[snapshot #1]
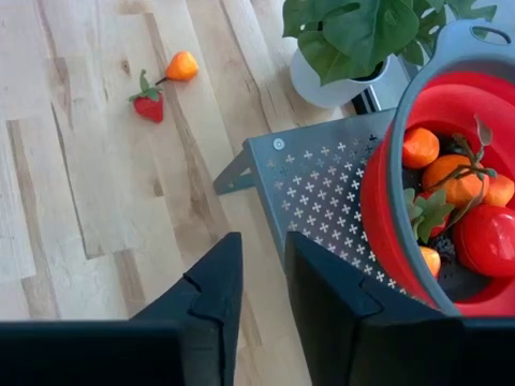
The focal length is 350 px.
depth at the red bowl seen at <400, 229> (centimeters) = 18.8
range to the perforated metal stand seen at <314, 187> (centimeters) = 26.8
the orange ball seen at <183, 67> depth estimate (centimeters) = 38.1
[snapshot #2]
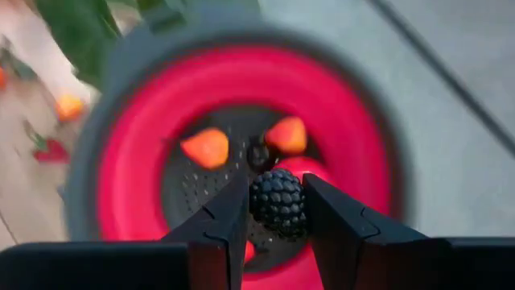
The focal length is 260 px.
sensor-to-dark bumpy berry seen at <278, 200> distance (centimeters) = 9.3
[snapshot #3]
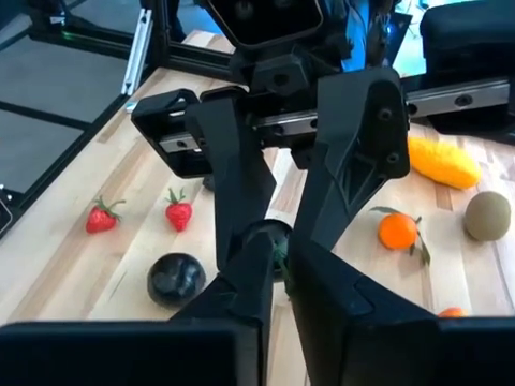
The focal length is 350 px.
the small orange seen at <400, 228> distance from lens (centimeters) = 42.3
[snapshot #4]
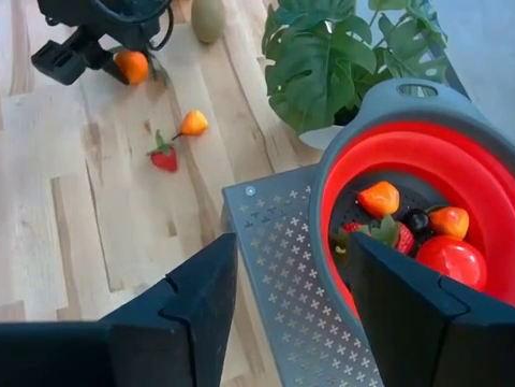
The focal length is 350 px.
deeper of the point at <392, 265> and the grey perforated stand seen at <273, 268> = grey perforated stand seen at <273, 268>
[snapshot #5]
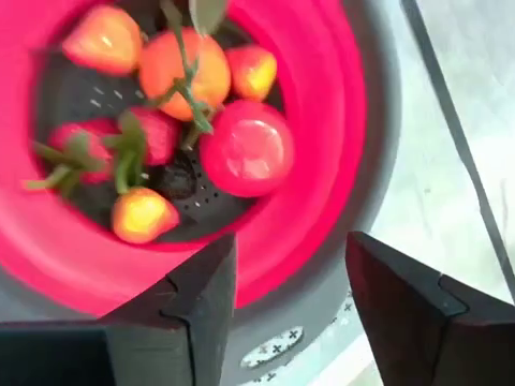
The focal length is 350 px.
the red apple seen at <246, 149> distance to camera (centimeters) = 18.5
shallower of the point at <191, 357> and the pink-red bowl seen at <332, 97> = point at <191, 357>
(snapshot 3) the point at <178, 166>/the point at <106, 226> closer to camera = point at <178, 166>
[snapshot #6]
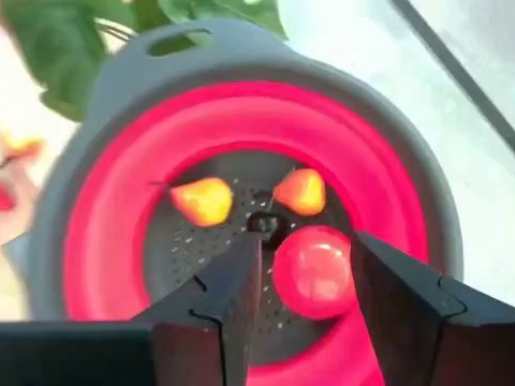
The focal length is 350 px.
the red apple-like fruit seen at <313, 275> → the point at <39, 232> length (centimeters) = 13.4
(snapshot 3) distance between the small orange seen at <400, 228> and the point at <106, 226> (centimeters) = 35.2
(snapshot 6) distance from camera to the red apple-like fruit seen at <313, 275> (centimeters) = 19.5
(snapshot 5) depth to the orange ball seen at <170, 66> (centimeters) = 16.5
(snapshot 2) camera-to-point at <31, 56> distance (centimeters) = 37.8
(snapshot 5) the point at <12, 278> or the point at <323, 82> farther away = point at <323, 82>
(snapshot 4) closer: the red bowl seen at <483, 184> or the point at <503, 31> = red bowl seen at <483, 184>
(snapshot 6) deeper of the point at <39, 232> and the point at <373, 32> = point at <373, 32>
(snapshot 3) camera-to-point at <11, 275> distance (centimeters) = 36.5
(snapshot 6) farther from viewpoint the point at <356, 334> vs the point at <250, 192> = point at <250, 192>
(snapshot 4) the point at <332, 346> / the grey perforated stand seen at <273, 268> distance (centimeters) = 7.9
